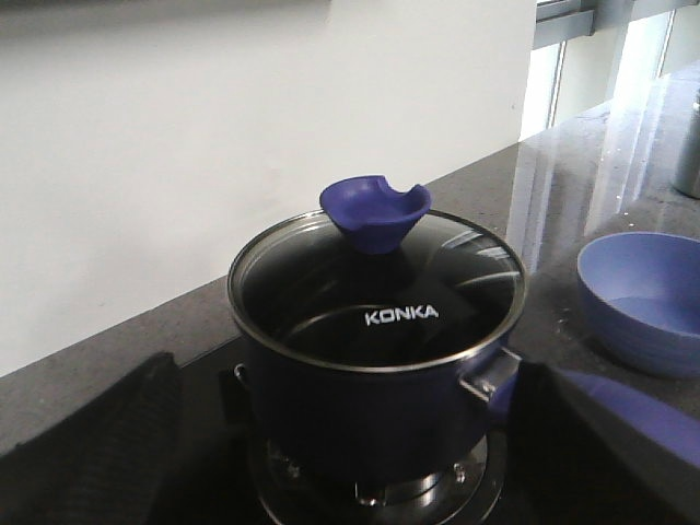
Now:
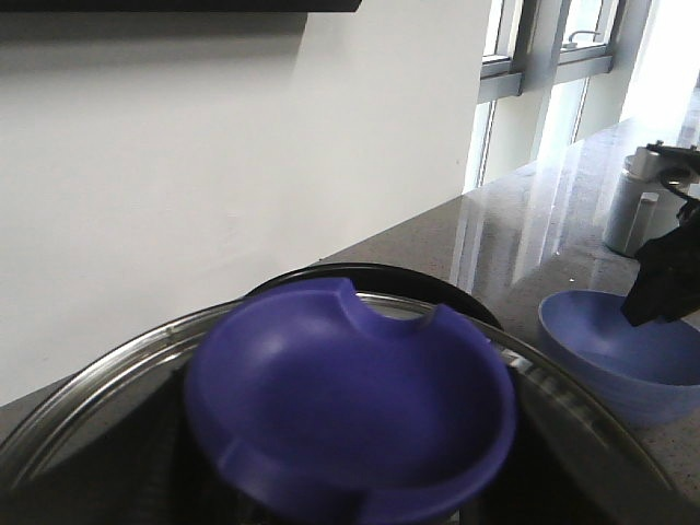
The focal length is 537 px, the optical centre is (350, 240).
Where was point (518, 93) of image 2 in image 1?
[591, 32]
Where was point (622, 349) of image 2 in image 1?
[679, 294]
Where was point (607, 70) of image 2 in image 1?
[695, 2]
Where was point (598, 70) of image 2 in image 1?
[685, 3]
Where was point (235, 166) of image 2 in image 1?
[273, 119]
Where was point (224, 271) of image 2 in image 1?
[269, 223]
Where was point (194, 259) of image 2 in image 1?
[238, 211]
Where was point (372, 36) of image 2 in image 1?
out of view
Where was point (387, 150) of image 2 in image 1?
[433, 96]
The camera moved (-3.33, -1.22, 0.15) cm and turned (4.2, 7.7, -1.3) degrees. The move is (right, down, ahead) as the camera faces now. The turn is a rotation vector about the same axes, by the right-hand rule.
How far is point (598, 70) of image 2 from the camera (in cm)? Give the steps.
Same point in image 1: (685, 3)
Lens distortion: small
Without the rotation = (685, 3) rotated by (-4.2, -7.7, 1.3) degrees = (589, 69)
Disparity in x = 589 - 598 = -9 px, too small to triangulate
Estimated depth: about 201.3 cm
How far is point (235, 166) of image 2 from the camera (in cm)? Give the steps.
Same point in image 1: (273, 119)
Lens distortion: small
Without the rotation = (273, 119) rotated by (-4.2, -7.7, 1.3) degrees = (201, 154)
Disparity in x = 201 - 235 = -34 px
Pixels from centre = 201 - 350 = -149 px
Depth = (focal length * move right - pixels from centre * move ahead) / disparity = (537 * (-3.33) - (-149) * 0.15) / (-34) = (-1788.21 - (-22.35)) / (-34) = -1765.86 / (-34) = 51.9 cm
